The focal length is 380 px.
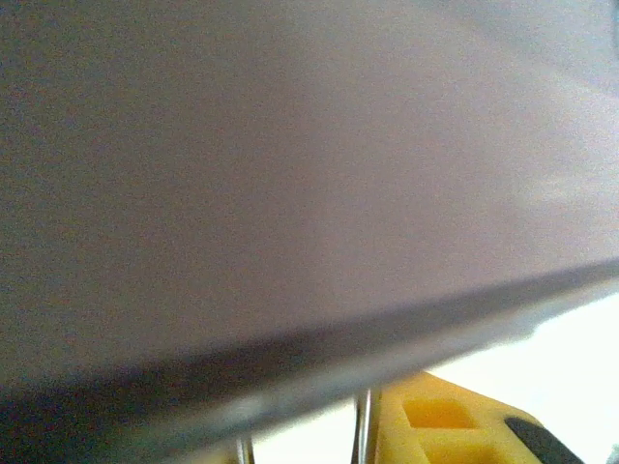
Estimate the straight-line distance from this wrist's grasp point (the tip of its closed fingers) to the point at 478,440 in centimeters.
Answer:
4.4

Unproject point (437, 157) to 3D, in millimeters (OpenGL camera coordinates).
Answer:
(57, 33, -161)

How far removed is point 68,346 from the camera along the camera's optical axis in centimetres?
8.7

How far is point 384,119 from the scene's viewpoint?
0.470 ft

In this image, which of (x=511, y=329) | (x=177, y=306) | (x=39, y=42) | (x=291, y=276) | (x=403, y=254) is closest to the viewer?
(x=39, y=42)

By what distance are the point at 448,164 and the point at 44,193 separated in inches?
5.80

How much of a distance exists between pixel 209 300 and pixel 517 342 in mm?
173

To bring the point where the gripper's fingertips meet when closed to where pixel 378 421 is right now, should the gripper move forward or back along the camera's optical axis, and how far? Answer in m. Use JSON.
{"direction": "back", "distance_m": 0.030}

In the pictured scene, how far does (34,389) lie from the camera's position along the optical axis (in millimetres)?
82

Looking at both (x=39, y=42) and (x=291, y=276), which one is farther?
(x=291, y=276)

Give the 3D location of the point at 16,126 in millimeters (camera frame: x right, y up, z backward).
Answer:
(-61, 23, -81)

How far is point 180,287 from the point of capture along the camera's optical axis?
10.2 cm

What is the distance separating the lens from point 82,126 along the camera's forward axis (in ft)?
0.289

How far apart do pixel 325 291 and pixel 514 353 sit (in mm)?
129

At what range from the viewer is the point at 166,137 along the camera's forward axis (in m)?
0.099

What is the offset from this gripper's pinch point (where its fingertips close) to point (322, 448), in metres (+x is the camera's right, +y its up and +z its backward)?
(0.006, -0.037, -0.032)

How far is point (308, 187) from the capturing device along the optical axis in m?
0.125

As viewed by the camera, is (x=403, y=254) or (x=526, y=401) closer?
(x=403, y=254)

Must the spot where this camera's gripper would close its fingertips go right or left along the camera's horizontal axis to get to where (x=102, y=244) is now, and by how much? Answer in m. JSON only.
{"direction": "left", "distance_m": 0.049}

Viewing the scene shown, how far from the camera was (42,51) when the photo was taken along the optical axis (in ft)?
0.266

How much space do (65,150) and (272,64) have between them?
0.063 metres

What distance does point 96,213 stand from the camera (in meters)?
0.090

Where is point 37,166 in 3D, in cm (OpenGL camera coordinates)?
(-5.9, 1.5, -8.3)

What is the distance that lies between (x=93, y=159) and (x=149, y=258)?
0.089 feet

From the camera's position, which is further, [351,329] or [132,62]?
[351,329]

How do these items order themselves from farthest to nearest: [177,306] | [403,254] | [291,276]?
[403,254], [291,276], [177,306]

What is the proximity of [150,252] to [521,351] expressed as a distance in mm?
197
